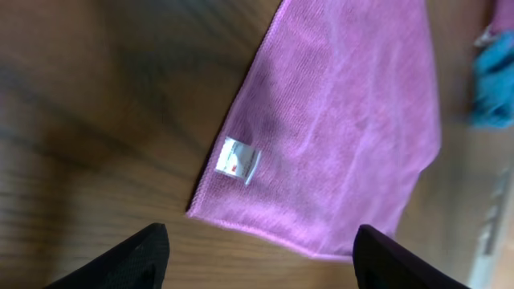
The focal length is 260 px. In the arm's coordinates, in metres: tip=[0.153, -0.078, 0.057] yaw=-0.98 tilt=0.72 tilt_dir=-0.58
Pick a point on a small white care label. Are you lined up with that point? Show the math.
Small white care label: at (239, 156)
Spot straight below the gripper: (178, 183)
Offset right in the image ≈ 0.042 m
Offset up in the image ≈ 0.010 m
Image right, in the arm's axes = (cos(yaw), sin(yaw)) = (cos(-0.98), sin(-0.98)) = (0.557, -0.830)
Image up, in the arm's axes = (-sin(yaw), cos(yaw)) = (0.830, 0.557)
Move = offset right · image right + offset up · image up = 0.042 · (0.557, -0.830) + 0.010 · (0.830, 0.557) = (0.032, -0.029) m
Goal = tip + move = (0.153, -0.078) + (0.032, -0.029) = (0.185, -0.107) m
Length of the move = √(0.032² + (-0.029)²) = 0.043 m
Lined up (within 0.02 m)? 0.043 ≥ 0.02, so no
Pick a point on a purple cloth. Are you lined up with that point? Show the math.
Purple cloth: at (334, 108)
Spot straight below the gripper: (178, 183)
Offset right in the image ≈ 0.141 m
Offset up in the image ≈ 0.039 m
Image right, in the arm's axes = (cos(yaw), sin(yaw)) = (cos(-0.98), sin(-0.98)) = (0.557, -0.830)
Image up, in the arm's axes = (-sin(yaw), cos(yaw)) = (0.830, 0.557)
Move = offset right · image right + offset up · image up = 0.141 · (0.557, -0.830) + 0.039 · (0.830, 0.557) = (0.111, -0.095) m
Goal = tip + move = (0.153, -0.078) + (0.111, -0.095) = (0.264, -0.173) m
Length of the move = √(0.111² + (-0.095)²) = 0.146 m
Lined up (within 0.02 m)? 0.146 ≥ 0.02, so no
